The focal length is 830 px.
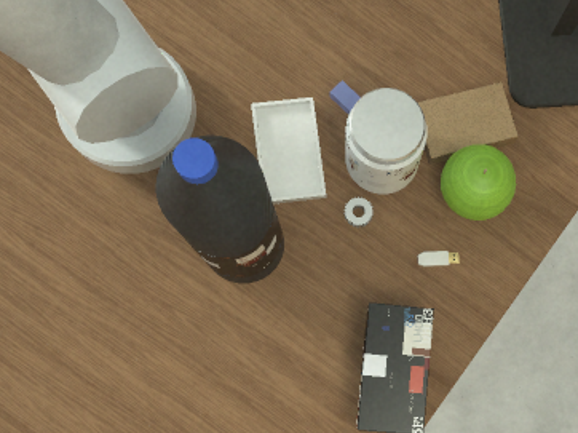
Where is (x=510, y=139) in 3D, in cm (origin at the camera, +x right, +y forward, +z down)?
(24.7, 91.7, -8.7)

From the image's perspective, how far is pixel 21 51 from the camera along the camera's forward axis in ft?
2.286

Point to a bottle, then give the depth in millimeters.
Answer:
(222, 206), 666 millimeters

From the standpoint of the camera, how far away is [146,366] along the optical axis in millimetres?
904

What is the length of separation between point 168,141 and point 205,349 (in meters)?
0.224

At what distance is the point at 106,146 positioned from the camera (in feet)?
3.036

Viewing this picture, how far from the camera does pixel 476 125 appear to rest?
91.7 cm

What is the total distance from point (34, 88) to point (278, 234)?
13.15 inches

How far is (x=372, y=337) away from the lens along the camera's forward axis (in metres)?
0.821

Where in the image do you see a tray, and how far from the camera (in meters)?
(289, 149), 0.947 meters

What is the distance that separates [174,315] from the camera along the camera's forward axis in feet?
3.000

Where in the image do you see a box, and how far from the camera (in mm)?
[395,369], 812 mm

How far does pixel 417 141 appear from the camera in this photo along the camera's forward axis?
82.1 cm

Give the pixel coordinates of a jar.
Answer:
(385, 139)

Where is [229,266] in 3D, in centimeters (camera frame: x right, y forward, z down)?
(-5.7, 81.0, 4.8)

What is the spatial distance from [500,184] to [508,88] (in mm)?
154

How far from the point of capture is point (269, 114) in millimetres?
957
